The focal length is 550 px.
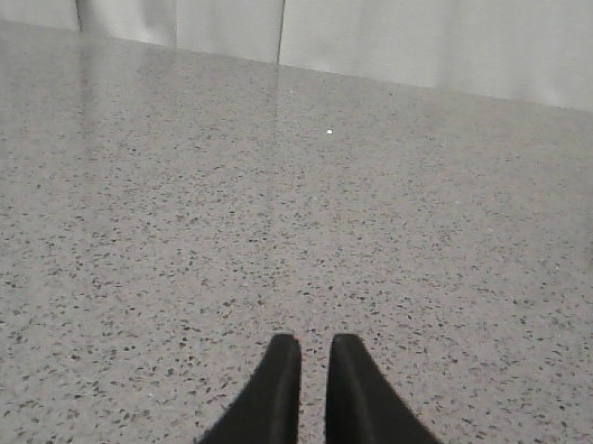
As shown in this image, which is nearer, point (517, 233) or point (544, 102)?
point (517, 233)

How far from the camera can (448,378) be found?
213mm

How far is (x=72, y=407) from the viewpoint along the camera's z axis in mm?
187

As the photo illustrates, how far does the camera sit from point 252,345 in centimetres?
21.9

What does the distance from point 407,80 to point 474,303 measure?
395mm

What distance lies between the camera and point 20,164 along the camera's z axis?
34.0 cm

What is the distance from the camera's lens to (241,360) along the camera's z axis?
21.2cm

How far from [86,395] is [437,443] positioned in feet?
0.490

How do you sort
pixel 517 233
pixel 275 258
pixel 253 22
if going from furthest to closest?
pixel 253 22 > pixel 517 233 > pixel 275 258

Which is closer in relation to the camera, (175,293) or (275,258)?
(175,293)

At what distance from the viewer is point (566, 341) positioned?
239mm

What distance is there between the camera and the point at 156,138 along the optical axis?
15.59 inches

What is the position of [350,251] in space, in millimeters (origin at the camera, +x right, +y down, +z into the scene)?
(28, 15, 287)

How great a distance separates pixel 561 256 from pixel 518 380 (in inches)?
4.53

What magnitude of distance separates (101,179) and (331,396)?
26.4 centimetres

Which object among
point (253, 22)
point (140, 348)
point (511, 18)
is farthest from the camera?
point (253, 22)

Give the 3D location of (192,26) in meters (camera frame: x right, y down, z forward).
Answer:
(-0.116, -0.218, 0.623)

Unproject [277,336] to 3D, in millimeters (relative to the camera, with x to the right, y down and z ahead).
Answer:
(-4, 23, 111)

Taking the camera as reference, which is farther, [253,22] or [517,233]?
[253,22]

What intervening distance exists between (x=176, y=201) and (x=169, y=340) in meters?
0.116

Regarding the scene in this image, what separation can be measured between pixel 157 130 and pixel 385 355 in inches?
10.31

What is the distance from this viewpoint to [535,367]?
0.223 m

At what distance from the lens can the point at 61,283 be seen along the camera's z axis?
243 mm
